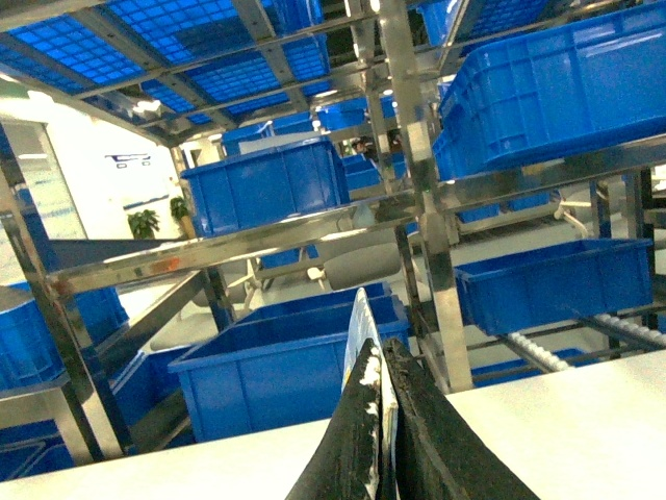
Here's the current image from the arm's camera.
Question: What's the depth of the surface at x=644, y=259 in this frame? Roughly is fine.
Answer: 1.06 m from the camera.

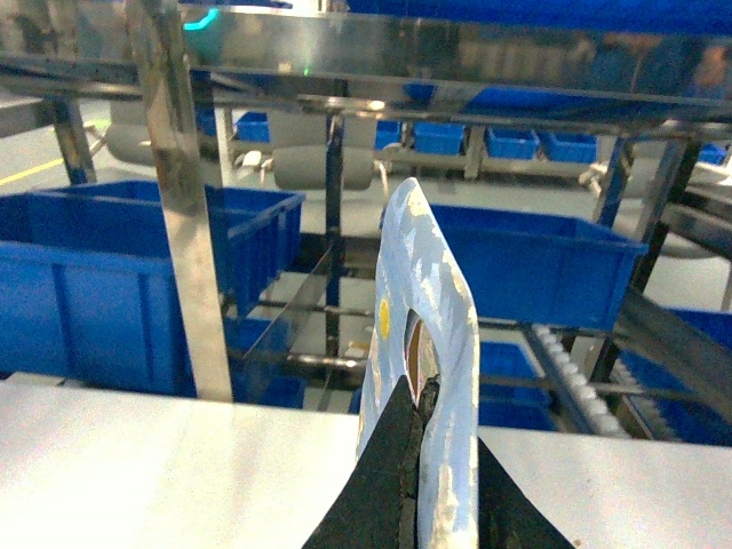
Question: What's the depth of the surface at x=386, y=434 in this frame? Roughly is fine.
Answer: 0.08 m from the camera.

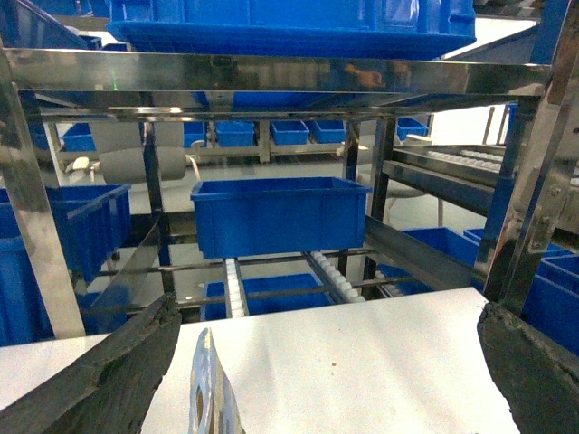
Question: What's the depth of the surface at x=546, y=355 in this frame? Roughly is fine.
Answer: 0.08 m from the camera.

